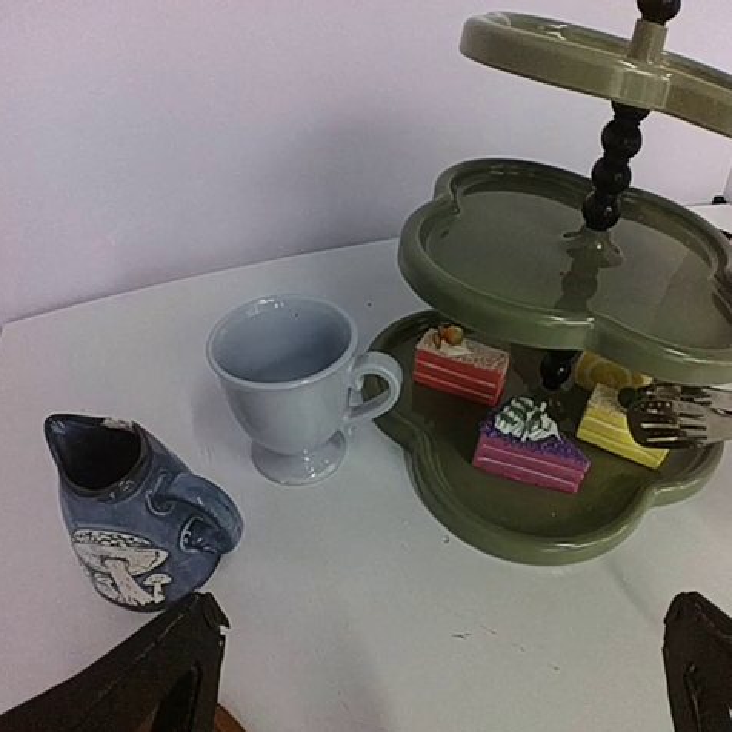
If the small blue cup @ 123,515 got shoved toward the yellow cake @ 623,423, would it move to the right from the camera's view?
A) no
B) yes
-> B
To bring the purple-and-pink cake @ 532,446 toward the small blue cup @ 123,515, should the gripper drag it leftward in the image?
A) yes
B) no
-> A
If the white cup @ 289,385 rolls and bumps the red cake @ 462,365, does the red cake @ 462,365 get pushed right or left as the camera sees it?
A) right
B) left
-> A
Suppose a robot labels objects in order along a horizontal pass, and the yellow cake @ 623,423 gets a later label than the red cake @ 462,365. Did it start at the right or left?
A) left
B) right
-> A
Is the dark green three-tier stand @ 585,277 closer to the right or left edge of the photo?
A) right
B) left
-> A
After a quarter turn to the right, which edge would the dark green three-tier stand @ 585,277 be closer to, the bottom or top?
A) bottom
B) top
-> A
